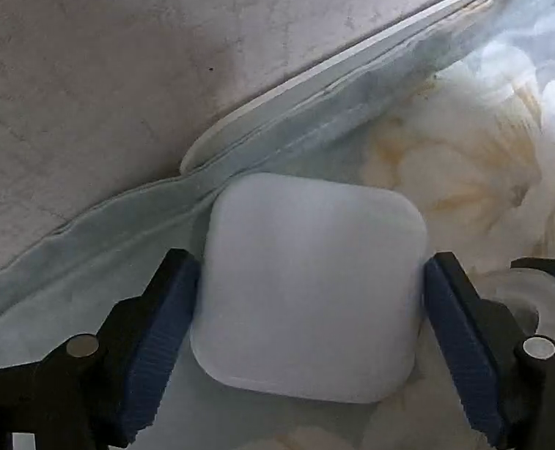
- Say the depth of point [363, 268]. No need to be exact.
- The camera is 11 centimeters from point [363, 268].
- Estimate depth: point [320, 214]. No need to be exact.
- That's 11 centimeters.
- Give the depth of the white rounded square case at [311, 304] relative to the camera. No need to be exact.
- Roughly 11 centimeters.
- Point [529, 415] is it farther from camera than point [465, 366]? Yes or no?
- No.
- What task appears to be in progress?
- Grasping a white object
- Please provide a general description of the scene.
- A white object shaped like a rounded square lies between the two dark fingers of a gripper. Beneath it is a pale grey-green surface with a white and tan floral pattern towards the right. A plain greyish-brown surface fills the upper left, bordered by a raised edge.
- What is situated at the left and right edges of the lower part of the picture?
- They are the dark fingers of a gripper.
